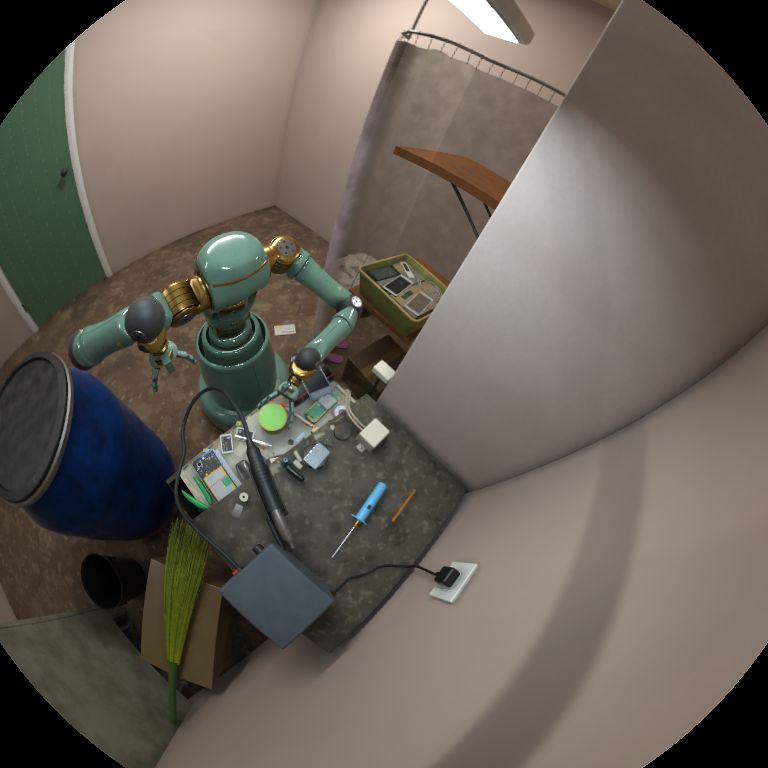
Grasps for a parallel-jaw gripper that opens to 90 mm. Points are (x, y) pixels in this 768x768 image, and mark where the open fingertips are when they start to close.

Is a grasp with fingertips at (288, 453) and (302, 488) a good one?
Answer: Yes

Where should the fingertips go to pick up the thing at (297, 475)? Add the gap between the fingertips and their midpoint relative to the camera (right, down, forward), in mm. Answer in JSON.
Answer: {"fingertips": [[281, 456], [303, 485]], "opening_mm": 84, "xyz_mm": [-209, 198, 592]}

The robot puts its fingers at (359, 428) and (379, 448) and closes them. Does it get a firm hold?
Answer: Yes

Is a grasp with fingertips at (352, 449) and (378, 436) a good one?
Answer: No

